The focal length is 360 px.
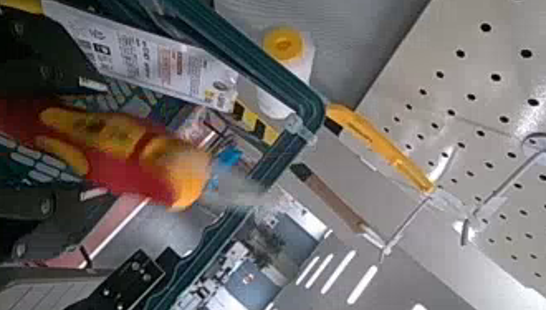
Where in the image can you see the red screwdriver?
(91, 143)

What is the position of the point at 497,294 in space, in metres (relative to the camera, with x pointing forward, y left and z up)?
(1.893, -1.132, -0.705)

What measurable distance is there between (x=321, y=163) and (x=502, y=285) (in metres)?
1.074

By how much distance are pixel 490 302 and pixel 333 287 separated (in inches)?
61.17

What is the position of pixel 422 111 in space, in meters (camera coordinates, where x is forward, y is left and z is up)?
(0.340, -0.138, 0.040)

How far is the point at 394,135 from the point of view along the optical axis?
0.400 meters

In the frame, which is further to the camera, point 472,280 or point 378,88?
point 472,280

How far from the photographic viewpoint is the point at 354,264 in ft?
11.147

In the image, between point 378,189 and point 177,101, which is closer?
point 177,101

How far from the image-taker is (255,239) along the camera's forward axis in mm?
3759

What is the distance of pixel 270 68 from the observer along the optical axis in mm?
166

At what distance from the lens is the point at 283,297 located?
3405 millimetres

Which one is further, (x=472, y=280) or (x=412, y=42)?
(x=472, y=280)

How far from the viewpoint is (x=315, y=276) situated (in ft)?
11.242

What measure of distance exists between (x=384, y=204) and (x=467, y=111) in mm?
1815

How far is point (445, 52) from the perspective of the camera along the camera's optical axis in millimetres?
272

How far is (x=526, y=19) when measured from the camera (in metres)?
0.216

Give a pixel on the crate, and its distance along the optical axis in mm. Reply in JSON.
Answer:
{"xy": [257, 60], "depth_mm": 166}

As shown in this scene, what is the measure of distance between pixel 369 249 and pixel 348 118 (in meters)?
3.054
